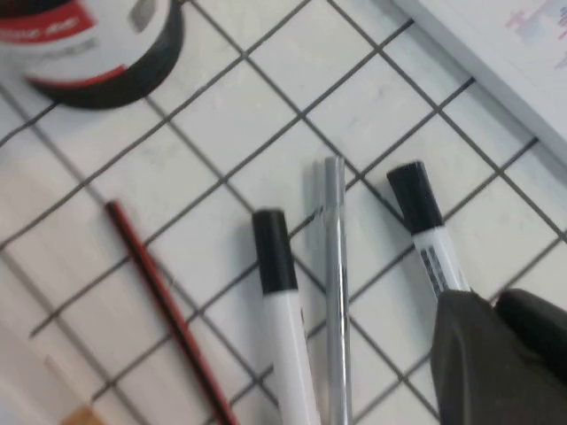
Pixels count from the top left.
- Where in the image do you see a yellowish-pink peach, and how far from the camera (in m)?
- I can't spot any yellowish-pink peach.
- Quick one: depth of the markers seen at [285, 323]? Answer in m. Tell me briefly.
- Measured from the camera, the markers seen at [285, 323] is 0.221 meters away.
